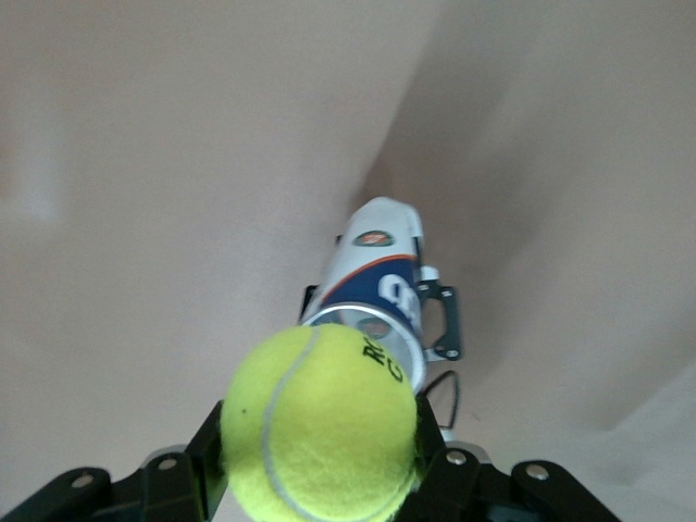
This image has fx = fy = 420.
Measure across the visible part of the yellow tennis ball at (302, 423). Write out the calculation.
Physical size: about 5.8 cm
Edges: (221, 423), (415, 423)
Size in the image = 415 - 221 = 194 px
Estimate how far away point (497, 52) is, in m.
0.348
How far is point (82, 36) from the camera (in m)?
0.365
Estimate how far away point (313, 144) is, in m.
0.402
